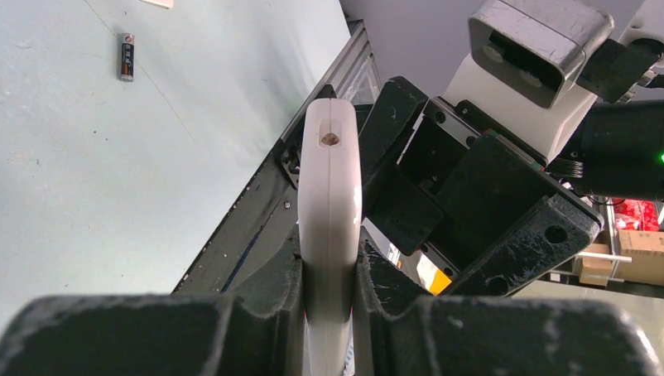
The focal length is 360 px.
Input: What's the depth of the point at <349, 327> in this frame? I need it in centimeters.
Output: 11.2 cm
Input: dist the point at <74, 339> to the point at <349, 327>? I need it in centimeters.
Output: 9.1 cm
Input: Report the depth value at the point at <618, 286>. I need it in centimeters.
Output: 337.7 cm
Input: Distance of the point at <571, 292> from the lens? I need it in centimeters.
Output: 342.7 cm
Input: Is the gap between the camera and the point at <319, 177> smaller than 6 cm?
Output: nope
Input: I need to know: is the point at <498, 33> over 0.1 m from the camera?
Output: yep
